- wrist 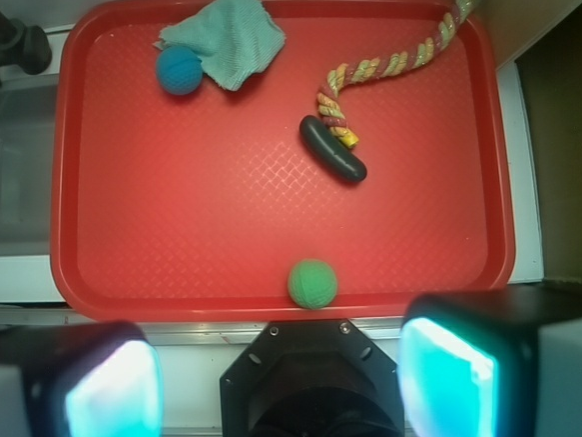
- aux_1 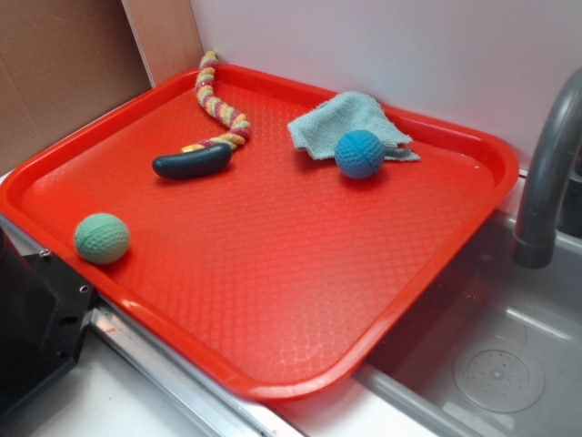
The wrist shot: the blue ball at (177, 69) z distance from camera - 27 centimeters
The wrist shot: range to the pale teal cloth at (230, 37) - 28 centimeters
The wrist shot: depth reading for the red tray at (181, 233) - 29 centimeters
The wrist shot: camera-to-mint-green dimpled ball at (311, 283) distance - 25 centimeters
